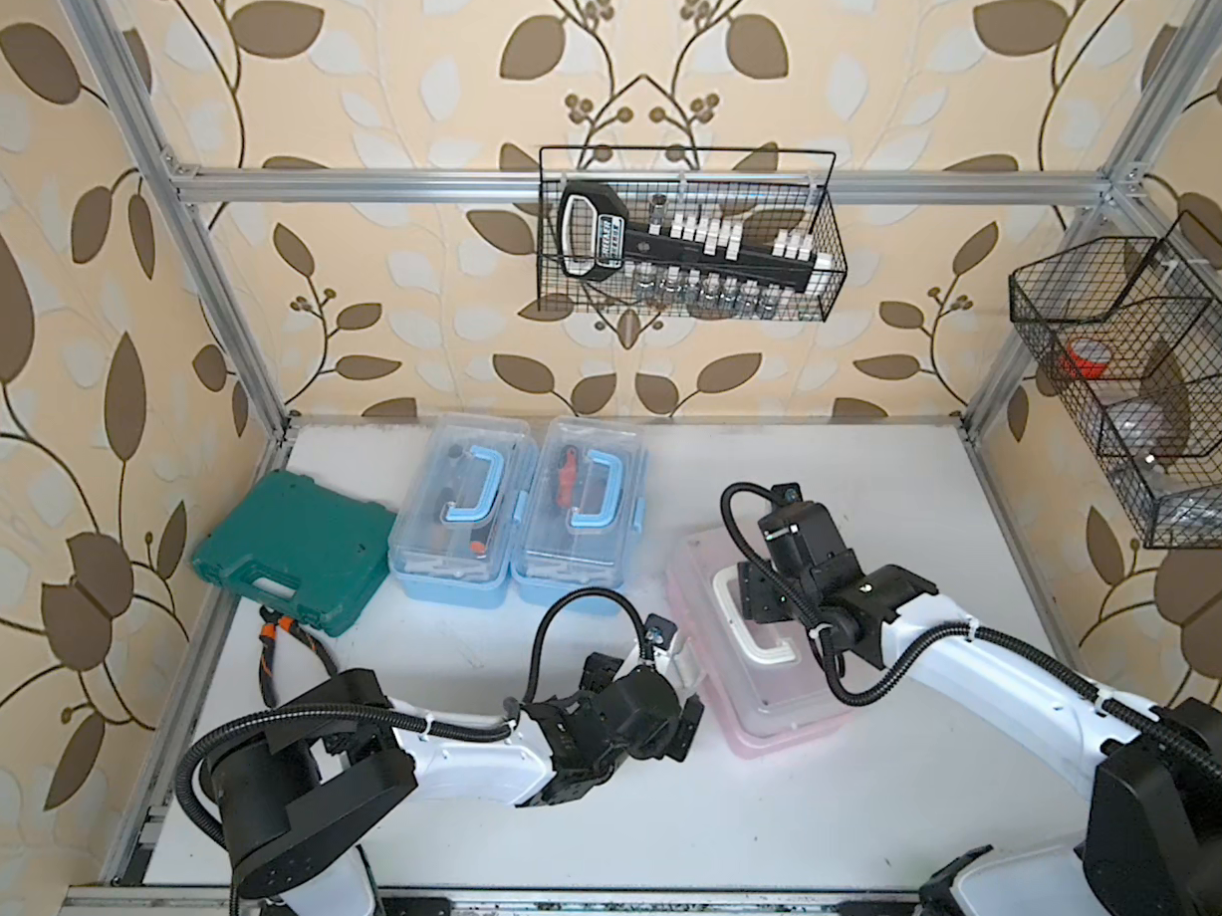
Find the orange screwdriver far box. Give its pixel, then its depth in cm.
(566, 478), 105.0 cm
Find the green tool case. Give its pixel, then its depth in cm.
(326, 550), 100.3 cm
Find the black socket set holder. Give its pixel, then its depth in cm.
(596, 235), 87.1 cm
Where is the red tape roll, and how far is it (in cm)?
(1088, 368), 82.8 cm
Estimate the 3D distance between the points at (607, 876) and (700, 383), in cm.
74.7
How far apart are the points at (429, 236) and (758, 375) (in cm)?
55.3
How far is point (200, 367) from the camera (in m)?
1.038
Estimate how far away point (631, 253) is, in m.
0.881
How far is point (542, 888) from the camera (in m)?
0.784
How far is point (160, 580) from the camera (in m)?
0.952
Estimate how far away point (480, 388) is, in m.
1.216
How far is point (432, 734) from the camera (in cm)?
50.5
